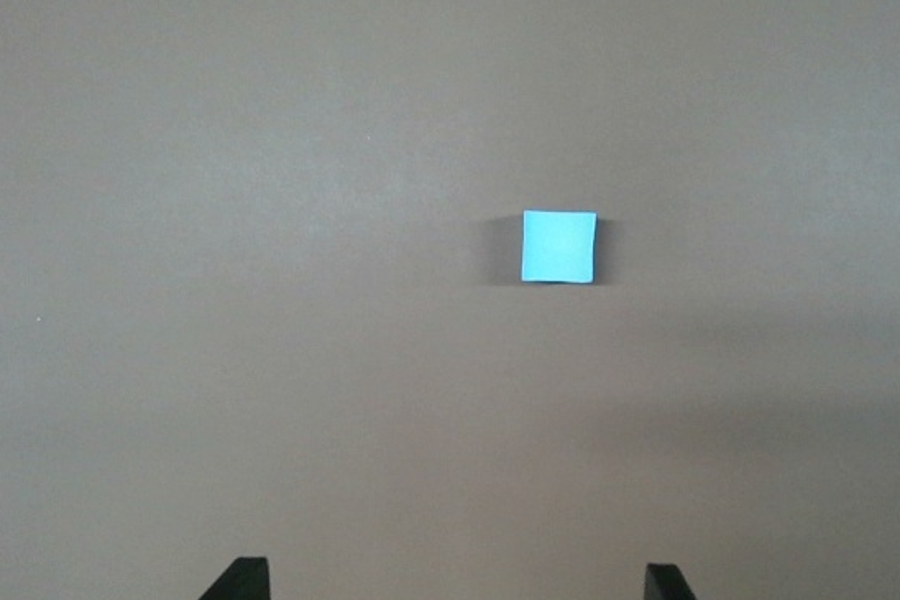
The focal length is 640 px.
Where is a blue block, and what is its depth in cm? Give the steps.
Pixel: (555, 237)
Endpoints: (523, 245), (594, 248)
Span in pixels = √((594 - 523)² + (248 - 245)²) = 71 px
Real span ≈ 6.0 cm
Depth = focal length · real span / span in pixels = 640 · 6.0 / 71 = 54.1 cm
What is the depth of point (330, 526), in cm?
65.6
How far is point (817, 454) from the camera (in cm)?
61.8
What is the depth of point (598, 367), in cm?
61.5
